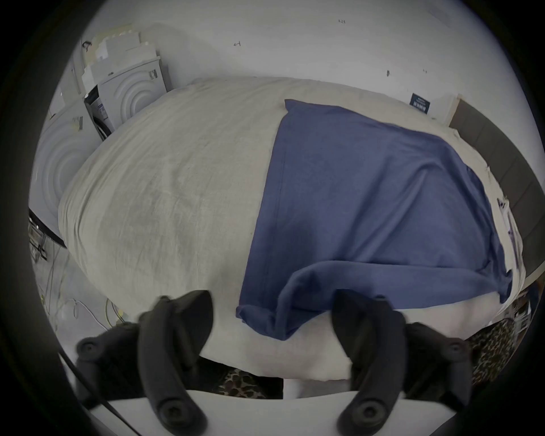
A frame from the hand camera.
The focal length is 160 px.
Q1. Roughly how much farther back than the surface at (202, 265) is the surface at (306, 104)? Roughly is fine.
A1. The depth gap between the surface at (202, 265) and the farther surface at (306, 104) is 20 centimetres.

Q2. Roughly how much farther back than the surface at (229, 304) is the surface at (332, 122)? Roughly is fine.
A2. The depth gap between the surface at (229, 304) and the farther surface at (332, 122) is 17 centimetres.

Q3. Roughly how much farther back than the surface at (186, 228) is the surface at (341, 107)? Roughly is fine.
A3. The depth gap between the surface at (186, 228) and the farther surface at (341, 107) is 17 centimetres.

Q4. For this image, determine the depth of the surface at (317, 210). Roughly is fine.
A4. From the lens, the surface at (317, 210) is about 17 centimetres away.

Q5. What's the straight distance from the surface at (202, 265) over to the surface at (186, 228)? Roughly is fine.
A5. distance from the surface at (202, 265) to the surface at (186, 228) is roughly 5 centimetres

